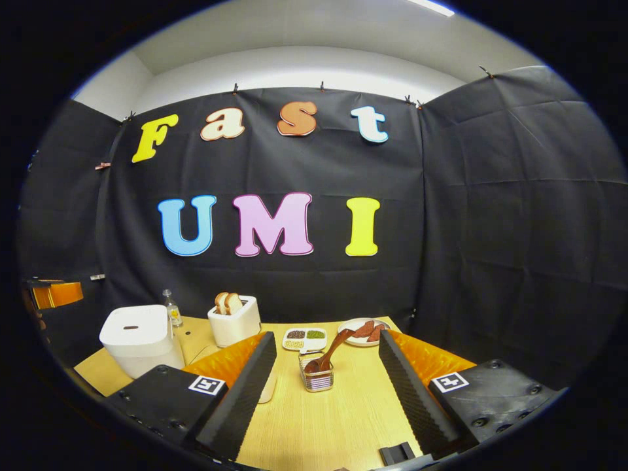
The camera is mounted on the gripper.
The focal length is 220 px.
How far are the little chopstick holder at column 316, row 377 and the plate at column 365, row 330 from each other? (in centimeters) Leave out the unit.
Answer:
36.6
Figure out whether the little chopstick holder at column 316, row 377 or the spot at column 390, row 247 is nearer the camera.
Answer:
little chopstick holder at column 316, row 377
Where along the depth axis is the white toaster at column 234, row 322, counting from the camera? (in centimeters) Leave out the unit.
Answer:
57.6
